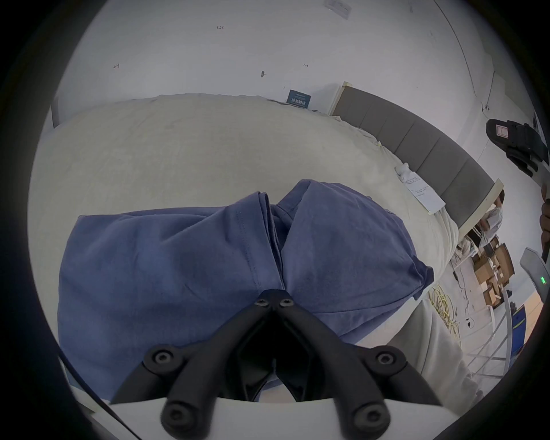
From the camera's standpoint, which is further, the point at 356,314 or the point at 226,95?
the point at 226,95

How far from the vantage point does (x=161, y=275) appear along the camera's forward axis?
0.340ft

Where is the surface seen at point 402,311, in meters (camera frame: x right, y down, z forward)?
(0.186, 0.134, 0.166)

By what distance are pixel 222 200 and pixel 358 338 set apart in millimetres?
215

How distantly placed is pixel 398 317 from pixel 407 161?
2.521ft

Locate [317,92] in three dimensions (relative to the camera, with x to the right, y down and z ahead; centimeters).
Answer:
(32.2, -97.7, 96.1)

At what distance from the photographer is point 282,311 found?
78 mm

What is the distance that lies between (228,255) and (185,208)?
0.273 feet

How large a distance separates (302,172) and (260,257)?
0.672ft

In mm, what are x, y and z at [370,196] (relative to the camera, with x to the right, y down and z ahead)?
(211, -52, 318)

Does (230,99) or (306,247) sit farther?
(230,99)

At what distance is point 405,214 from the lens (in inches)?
13.15

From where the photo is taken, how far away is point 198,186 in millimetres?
188

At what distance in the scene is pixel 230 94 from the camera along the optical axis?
2.694ft

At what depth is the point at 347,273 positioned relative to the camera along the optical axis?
14.1 centimetres

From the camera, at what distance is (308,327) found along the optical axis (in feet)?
0.21

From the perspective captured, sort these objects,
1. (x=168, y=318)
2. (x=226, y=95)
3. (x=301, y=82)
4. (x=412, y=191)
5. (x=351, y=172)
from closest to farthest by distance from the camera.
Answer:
1. (x=168, y=318)
2. (x=351, y=172)
3. (x=412, y=191)
4. (x=226, y=95)
5. (x=301, y=82)

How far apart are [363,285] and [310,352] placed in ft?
0.38

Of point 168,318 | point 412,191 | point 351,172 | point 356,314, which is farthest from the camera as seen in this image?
point 412,191

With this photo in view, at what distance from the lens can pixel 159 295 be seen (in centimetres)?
9.7

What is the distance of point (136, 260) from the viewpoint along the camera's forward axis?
104 mm

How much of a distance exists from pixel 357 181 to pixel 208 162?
0.32m
